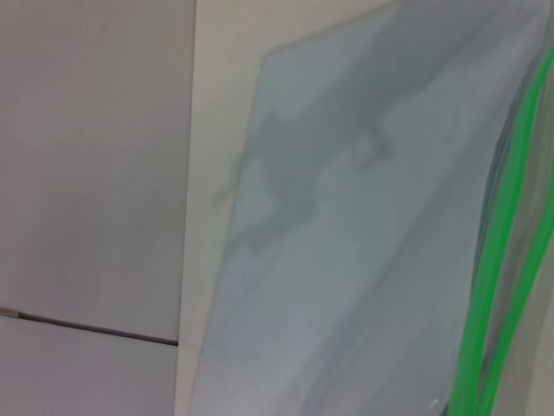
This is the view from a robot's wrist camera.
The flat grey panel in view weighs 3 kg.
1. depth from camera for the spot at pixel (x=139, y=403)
358 mm
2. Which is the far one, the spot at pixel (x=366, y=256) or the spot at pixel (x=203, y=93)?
The spot at pixel (x=203, y=93)
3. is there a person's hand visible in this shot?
No, none visible.
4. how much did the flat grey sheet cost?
Can't tell from a photo.
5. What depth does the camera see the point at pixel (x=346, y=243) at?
304 mm
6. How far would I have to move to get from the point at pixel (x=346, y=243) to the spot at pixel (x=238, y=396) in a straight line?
120 mm
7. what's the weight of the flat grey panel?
3 kg
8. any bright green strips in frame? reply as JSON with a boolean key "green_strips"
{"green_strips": true}
